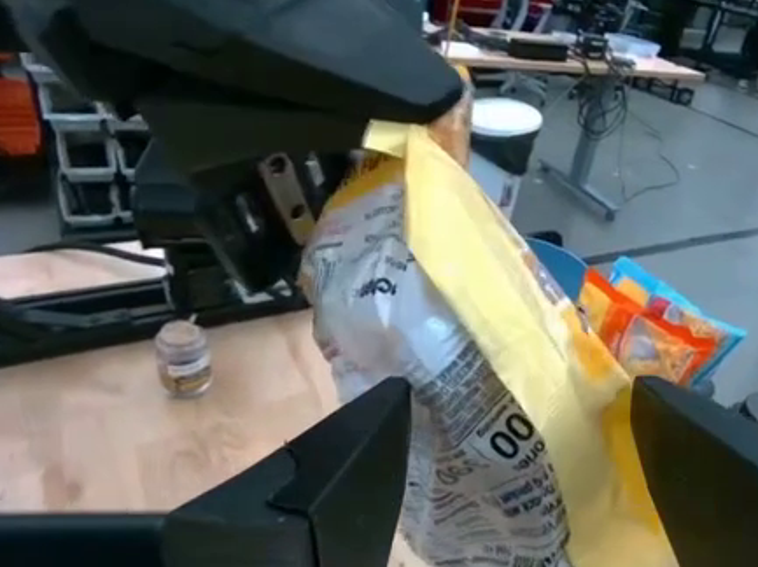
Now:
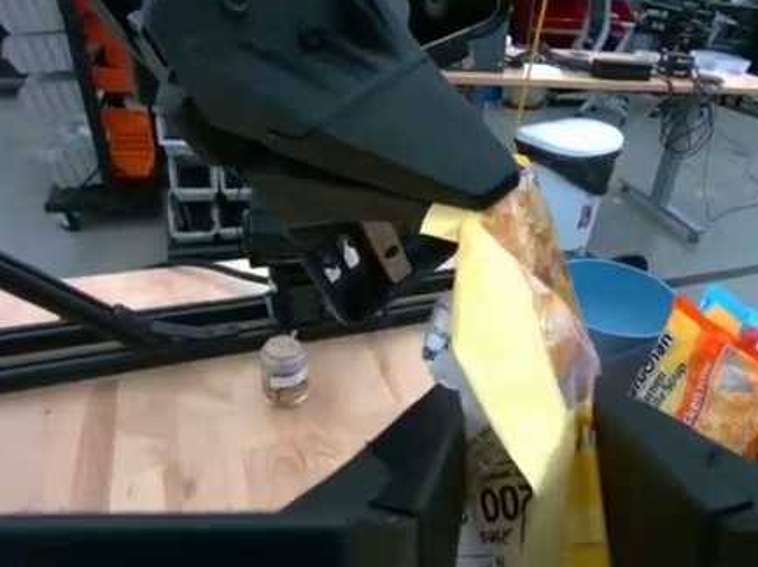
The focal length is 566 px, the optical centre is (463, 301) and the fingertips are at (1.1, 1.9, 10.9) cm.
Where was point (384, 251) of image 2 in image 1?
[289, 210]
